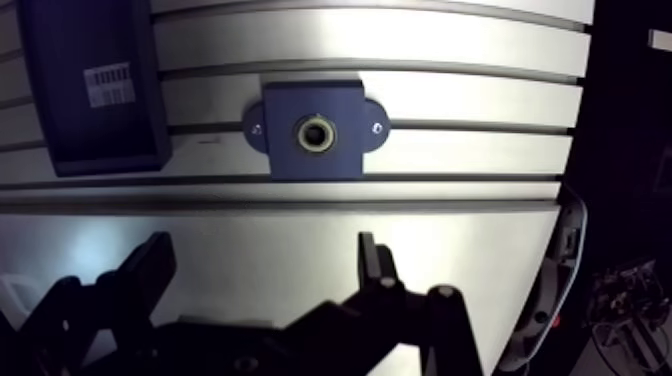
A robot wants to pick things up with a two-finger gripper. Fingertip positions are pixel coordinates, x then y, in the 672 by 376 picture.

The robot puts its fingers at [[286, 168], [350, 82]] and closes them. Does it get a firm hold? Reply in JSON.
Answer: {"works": false, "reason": "too_narrow"}

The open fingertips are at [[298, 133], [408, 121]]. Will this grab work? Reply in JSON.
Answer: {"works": false, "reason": "finger_hits_object"}

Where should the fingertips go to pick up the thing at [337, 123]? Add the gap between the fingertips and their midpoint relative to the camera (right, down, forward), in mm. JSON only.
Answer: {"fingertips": [[261, 129], [373, 125]], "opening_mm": 90, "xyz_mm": [-12, -57, 303]}

